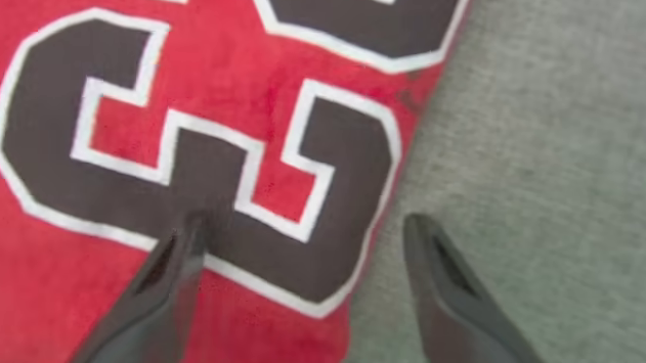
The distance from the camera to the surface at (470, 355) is 76 mm.
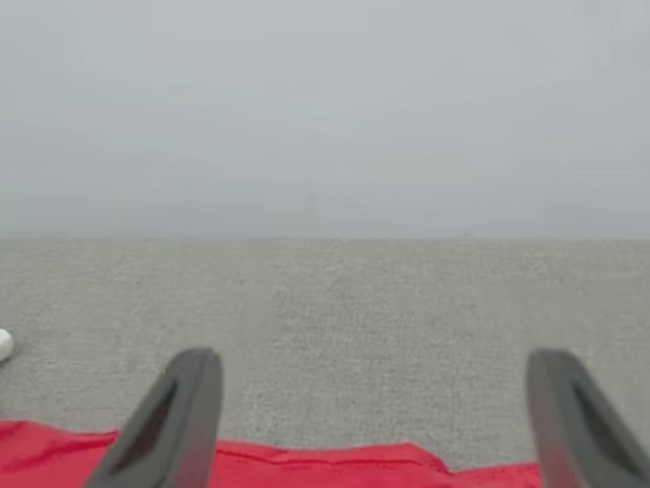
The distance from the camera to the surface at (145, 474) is 83 mm.
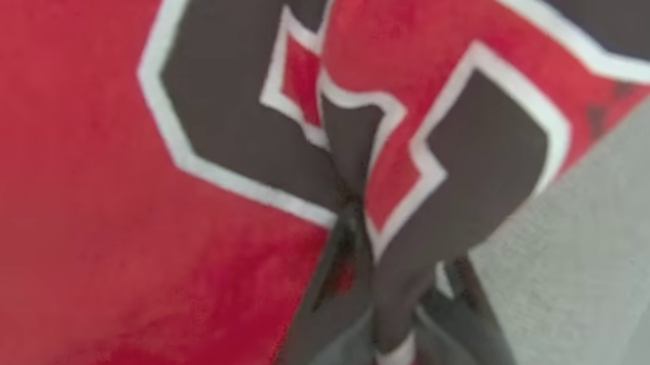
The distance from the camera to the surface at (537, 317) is 249 mm.
